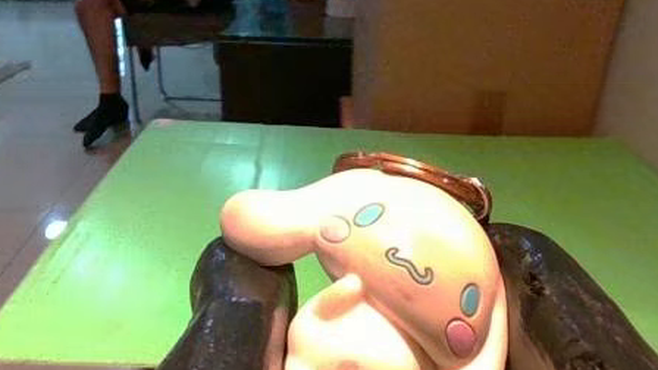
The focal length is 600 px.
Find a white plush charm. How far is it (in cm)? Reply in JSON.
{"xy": [409, 319], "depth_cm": 8.0}
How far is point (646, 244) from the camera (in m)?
0.548
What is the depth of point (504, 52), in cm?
77.9
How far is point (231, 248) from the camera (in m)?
0.085
